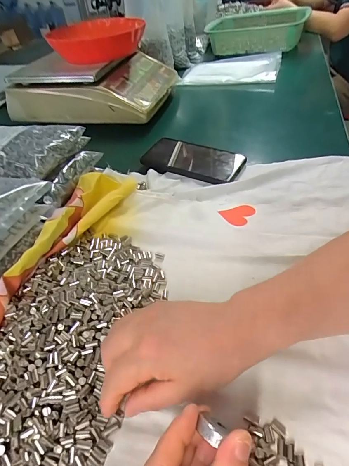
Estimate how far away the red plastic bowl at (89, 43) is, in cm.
66.9
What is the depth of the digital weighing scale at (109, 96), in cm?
72.1
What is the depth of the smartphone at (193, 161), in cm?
50.6
